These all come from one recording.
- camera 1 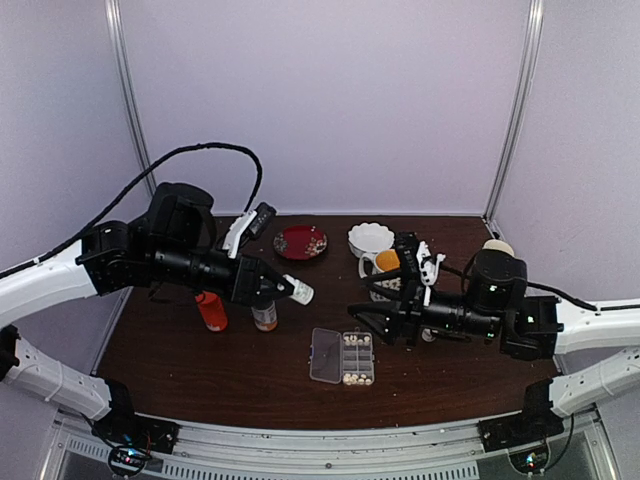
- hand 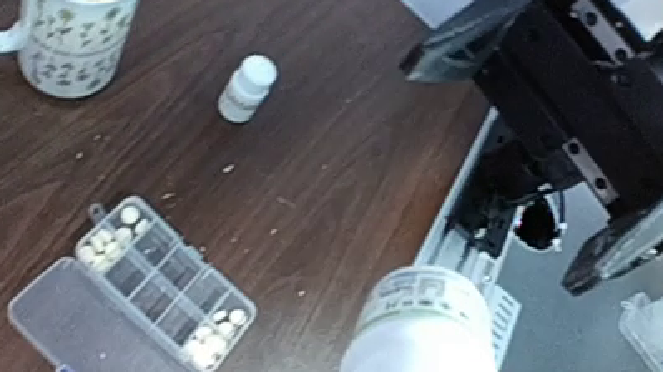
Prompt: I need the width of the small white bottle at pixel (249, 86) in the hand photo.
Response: Close to 3.5cm.

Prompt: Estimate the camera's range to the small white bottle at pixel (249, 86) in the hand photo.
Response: 44.3cm or so.

